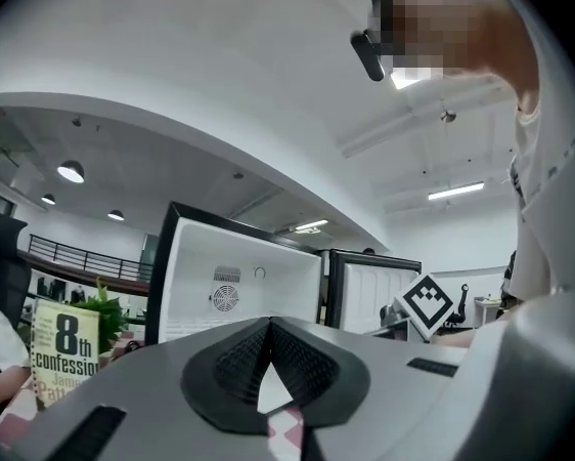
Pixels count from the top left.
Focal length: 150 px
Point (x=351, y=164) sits 3.00 m from the camera.
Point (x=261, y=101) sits 1.59 m from the camera.
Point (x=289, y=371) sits 0.08 m from the camera.
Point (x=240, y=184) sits 3.11 m from the camera.
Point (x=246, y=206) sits 3.87 m from the camera.
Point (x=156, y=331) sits 0.15 m from the camera.
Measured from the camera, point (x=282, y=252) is 0.37 m away.
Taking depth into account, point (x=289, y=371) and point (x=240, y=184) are 3.35 m apart.
